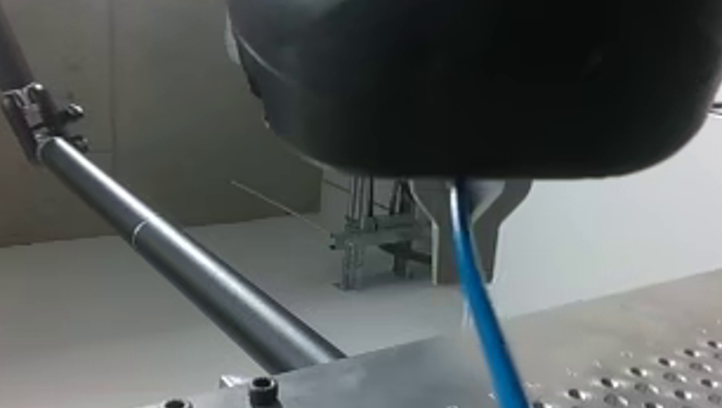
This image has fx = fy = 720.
the spot at pixel (149, 79) vs the spot at pixel (244, 340) depth delta ... 1.9 m
